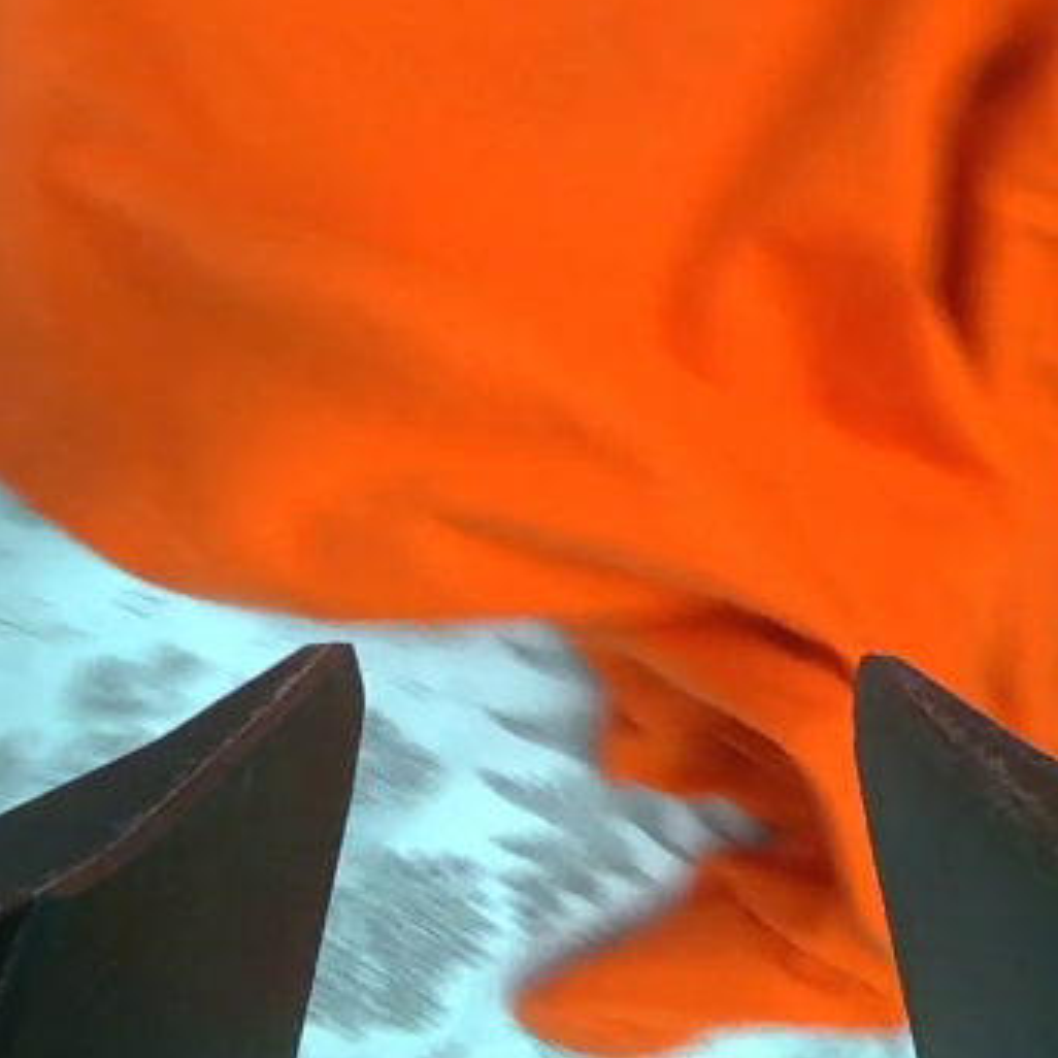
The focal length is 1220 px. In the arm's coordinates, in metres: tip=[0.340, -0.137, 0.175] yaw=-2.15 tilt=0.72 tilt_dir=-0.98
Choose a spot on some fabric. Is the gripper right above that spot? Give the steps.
Fabric: at (626, 211)
Where the gripper would land: (414, 481)
Offset right in the picture: about 0.055 m
Offset up in the picture: about 0.060 m
Picture right, in the arm's axes = (cos(yaw), sin(yaw)) = (cos(-2.15), sin(-2.15)) = (-0.547, -0.837)
Picture up, in the arm's axes = (-sin(yaw), cos(yaw)) = (0.837, -0.547)
Move = offset right * picture right + offset up * picture up = 0.055 * (-0.547, -0.837) + 0.060 * (0.837, -0.547) = (0.020, -0.079) m
Goal = tip + move = (0.340, -0.137) + (0.020, -0.079) = (0.360, -0.216) m
Distance to move = sqrt(0.020^2 + (-0.079)^2) = 0.081 m
Lined up (within 0.02 m)? 0.081 >= 0.02, so no
